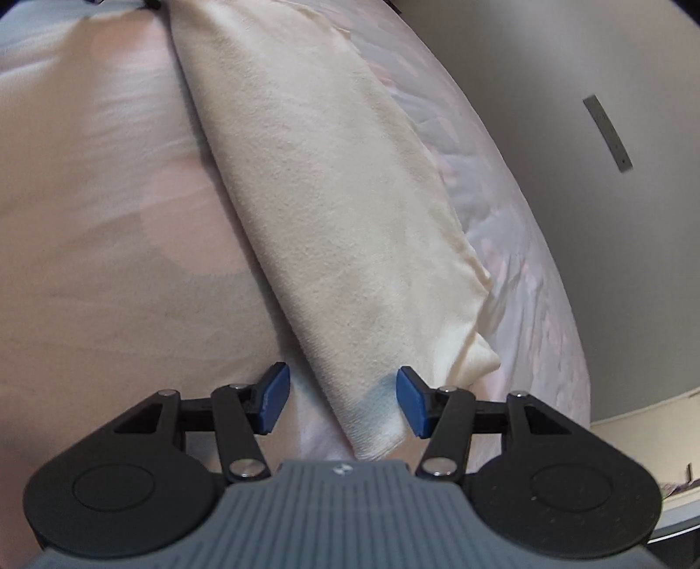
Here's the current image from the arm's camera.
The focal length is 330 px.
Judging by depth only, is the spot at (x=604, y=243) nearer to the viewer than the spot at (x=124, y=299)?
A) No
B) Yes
A
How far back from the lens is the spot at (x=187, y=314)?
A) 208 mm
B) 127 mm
B
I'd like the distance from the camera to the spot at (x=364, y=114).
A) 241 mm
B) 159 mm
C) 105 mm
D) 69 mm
A
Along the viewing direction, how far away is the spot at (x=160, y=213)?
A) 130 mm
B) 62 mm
A
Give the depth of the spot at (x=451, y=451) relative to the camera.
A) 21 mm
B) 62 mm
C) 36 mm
B
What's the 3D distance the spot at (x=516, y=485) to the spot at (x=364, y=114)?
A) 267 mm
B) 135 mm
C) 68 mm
A
